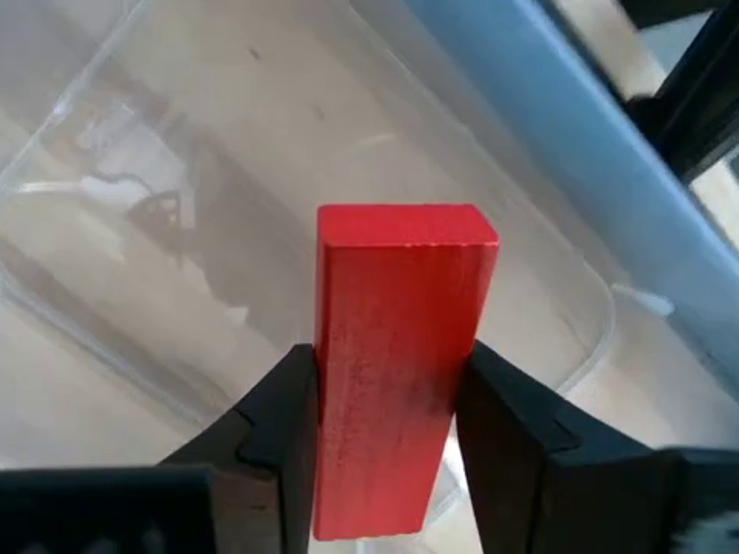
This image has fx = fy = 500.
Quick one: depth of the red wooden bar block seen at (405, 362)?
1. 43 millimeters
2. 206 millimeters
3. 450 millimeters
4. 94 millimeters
4.

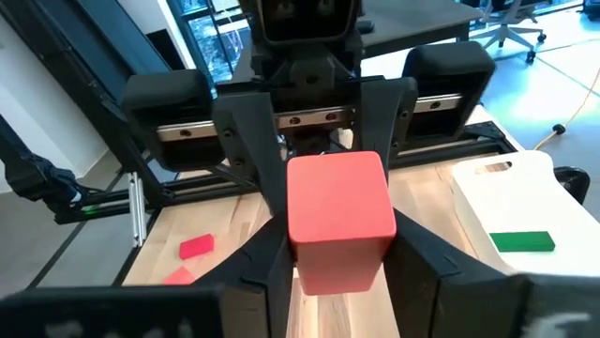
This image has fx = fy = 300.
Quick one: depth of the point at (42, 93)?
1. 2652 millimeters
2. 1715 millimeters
1.

